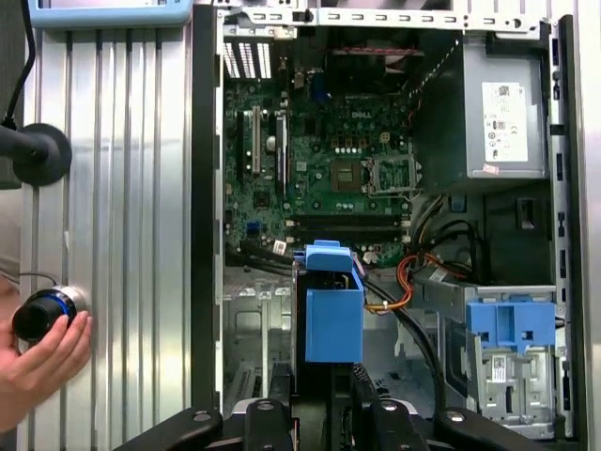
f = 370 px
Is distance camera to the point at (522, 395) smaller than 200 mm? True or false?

False

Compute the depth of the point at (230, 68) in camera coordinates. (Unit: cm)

About 45.3 cm

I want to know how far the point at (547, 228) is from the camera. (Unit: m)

About 0.352 m

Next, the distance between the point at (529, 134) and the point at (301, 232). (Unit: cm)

About 27.1 cm

